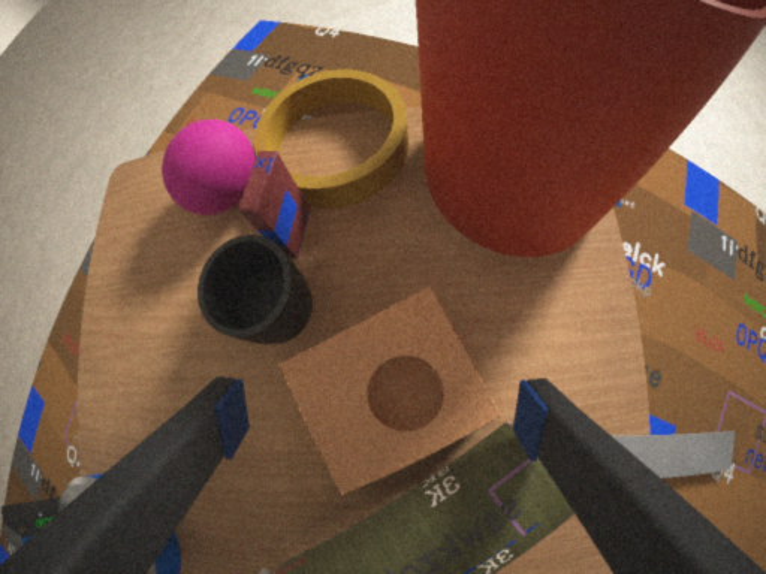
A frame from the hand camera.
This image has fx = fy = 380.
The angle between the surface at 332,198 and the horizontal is 90°.
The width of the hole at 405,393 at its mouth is 32 millimeters.
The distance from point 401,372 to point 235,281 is 98 millimeters.
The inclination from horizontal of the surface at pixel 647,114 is 90°.
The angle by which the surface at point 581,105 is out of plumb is 0°.
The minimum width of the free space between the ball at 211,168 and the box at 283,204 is 23 millimeters.
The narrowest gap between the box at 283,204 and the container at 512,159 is 67 millimeters.
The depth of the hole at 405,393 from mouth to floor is 17 millimeters.
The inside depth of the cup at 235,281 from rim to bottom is 35 millimeters.
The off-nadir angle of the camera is 17°.
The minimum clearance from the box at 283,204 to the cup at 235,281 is 5 millimeters.
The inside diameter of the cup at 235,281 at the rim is 41 millimeters.
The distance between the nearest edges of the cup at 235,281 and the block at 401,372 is 13 millimeters.
